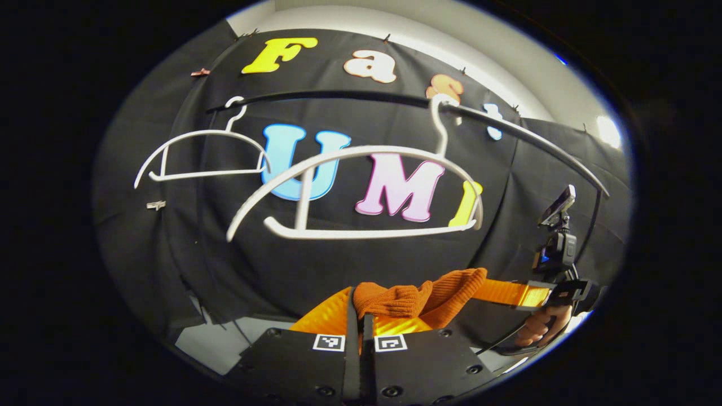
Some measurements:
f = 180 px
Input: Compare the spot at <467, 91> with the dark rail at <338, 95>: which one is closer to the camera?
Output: dark rail at <338, 95>
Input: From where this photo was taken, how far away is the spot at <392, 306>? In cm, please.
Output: 8.9
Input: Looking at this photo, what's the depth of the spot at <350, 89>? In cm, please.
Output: 15.9
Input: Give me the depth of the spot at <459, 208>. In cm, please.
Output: 77.4
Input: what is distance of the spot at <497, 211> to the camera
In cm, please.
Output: 84.3
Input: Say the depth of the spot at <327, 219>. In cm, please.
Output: 67.7
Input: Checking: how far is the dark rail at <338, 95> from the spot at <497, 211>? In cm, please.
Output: 109.3
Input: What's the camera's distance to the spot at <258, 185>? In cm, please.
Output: 59.6
